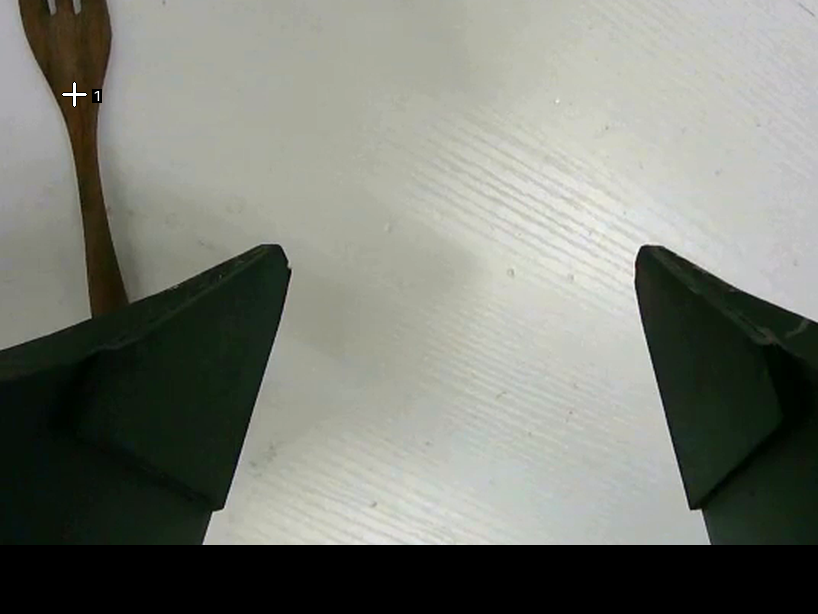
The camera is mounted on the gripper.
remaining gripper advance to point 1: 6 centimetres
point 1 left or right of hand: Left
